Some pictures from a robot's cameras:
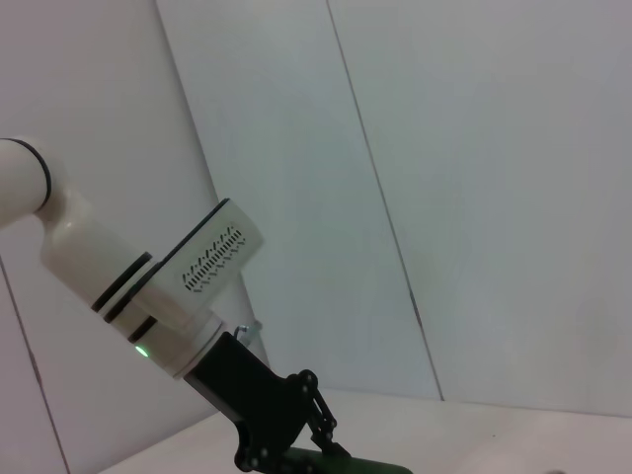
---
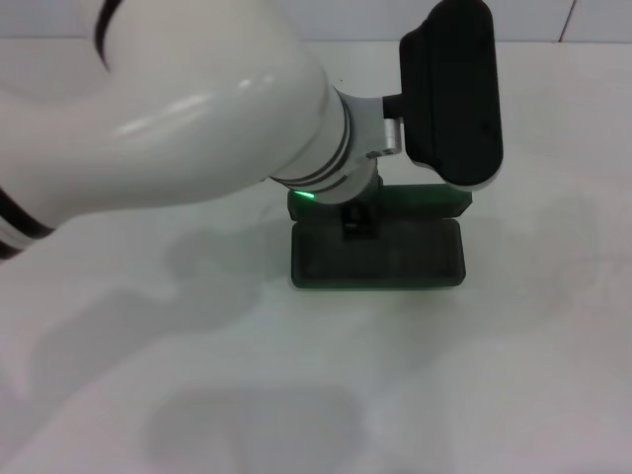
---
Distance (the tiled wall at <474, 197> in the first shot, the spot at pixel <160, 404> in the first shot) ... 0.666 m
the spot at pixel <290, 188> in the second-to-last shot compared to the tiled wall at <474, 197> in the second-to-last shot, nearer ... the tiled wall at <474, 197> in the second-to-last shot
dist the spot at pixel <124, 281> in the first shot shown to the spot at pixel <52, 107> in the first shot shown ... 0.639 m
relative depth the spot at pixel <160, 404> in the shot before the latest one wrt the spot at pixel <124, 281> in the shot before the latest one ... 0.602 m
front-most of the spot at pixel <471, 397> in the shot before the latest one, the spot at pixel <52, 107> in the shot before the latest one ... the spot at pixel <471, 397> in the shot before the latest one
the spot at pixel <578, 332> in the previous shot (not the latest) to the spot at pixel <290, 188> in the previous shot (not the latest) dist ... 0.500 m
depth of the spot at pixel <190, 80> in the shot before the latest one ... 1.116 m
